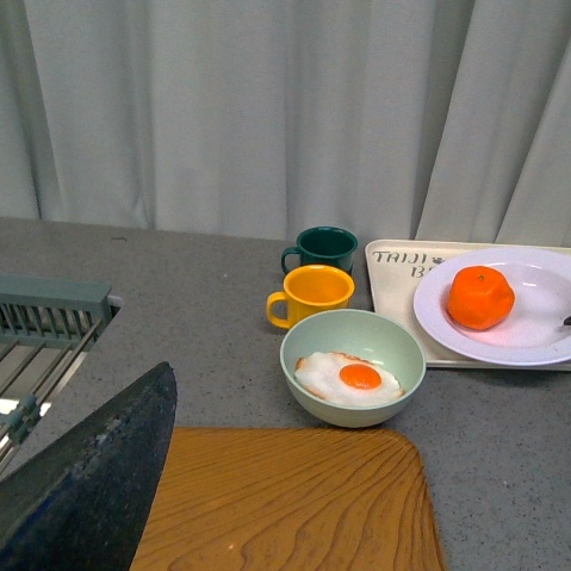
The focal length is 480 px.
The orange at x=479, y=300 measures 7.1 centimeters across.
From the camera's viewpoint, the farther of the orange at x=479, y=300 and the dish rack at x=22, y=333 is the dish rack.
